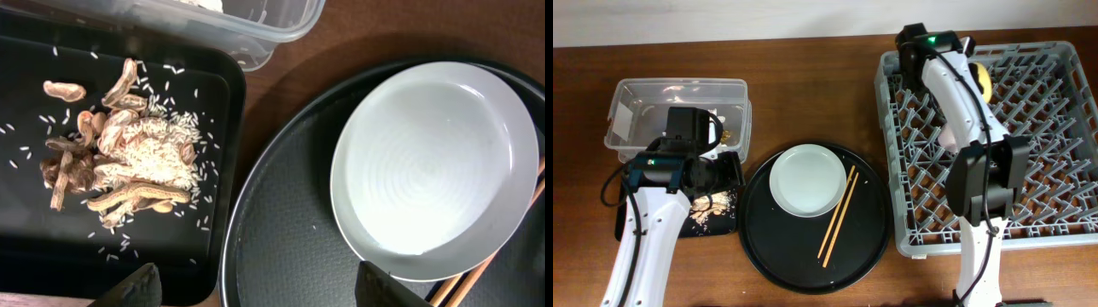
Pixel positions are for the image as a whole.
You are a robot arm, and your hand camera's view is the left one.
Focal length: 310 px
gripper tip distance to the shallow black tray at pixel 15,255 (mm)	252
